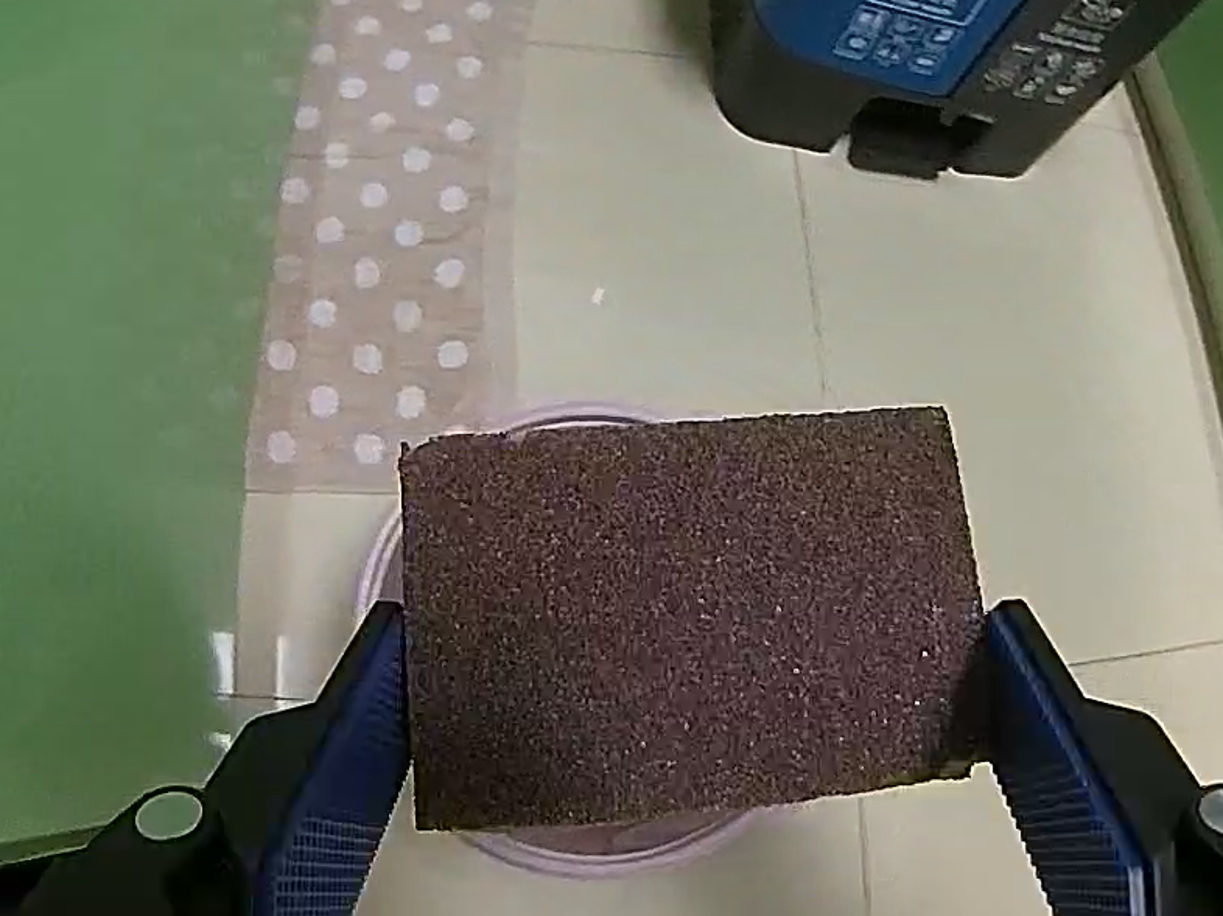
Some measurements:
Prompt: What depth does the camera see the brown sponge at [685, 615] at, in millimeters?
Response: around 109mm

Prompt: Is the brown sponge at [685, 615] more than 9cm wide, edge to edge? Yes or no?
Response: no

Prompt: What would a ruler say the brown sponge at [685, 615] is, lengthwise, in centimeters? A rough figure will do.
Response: around 7cm

